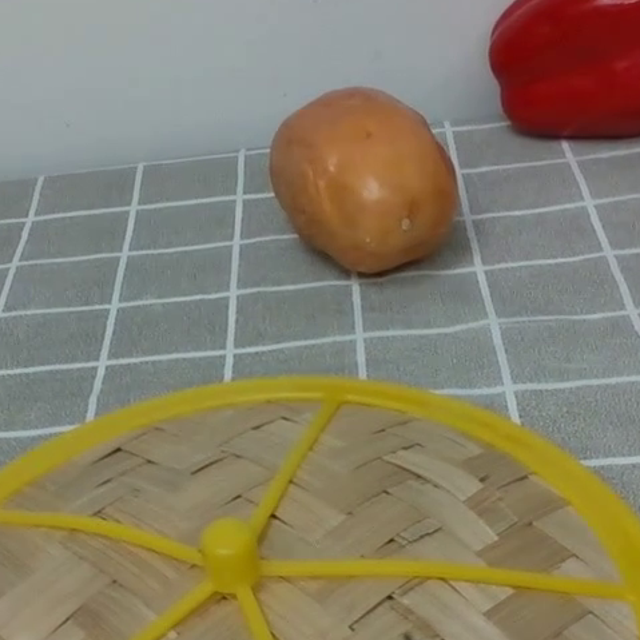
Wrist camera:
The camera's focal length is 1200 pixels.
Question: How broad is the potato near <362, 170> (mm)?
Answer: 60 mm

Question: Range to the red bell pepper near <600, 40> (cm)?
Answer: 48.1 cm

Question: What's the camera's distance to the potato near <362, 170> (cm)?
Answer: 42.5 cm

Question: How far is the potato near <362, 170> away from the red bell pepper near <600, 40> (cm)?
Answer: 13.1 cm

